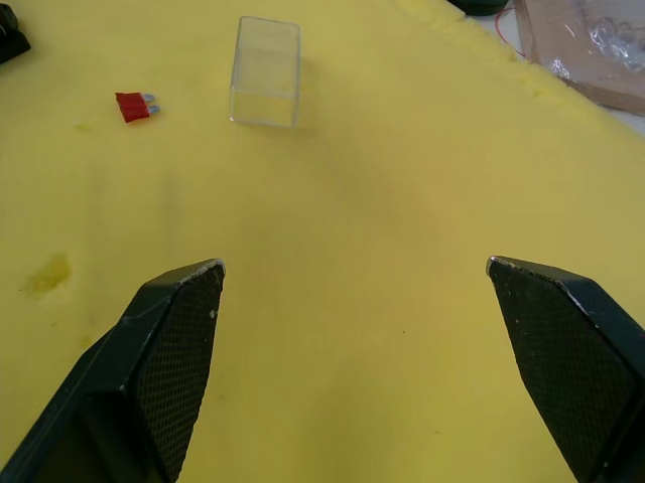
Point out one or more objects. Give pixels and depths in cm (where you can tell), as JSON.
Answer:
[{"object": "clear cover", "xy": [265, 69]}, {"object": "red fuse", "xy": [133, 106], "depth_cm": 20.6}]

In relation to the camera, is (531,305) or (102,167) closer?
(531,305)

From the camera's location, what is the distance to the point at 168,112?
0.216 m

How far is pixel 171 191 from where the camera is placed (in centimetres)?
19.1

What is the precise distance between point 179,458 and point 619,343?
75 millimetres

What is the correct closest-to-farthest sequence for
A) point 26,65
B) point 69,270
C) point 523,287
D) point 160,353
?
point 160,353 < point 523,287 < point 69,270 < point 26,65

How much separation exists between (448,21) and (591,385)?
332 millimetres

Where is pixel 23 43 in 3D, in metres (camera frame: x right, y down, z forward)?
(-0.157, -0.101, 0.206)

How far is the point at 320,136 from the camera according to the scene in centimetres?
22.9

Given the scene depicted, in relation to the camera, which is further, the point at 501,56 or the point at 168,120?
the point at 501,56

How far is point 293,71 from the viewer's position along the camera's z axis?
0.231 meters

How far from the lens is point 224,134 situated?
0.711 feet

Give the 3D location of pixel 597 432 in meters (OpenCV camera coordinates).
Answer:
(0.044, 0.031, 0.064)

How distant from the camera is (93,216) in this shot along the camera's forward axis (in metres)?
0.177

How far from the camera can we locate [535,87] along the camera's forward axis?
11.92 inches

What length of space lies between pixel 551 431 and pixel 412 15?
0.323 m

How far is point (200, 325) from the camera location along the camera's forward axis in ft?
0.275
